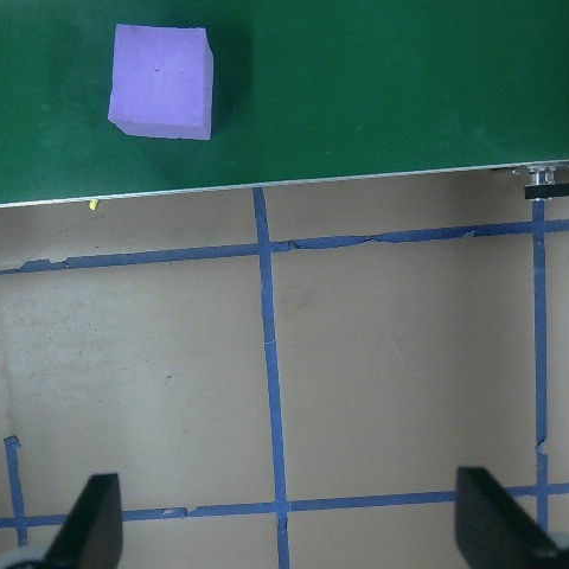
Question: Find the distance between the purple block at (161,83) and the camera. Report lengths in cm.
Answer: 35.6 centimeters

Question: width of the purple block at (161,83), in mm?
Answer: 67 millimeters

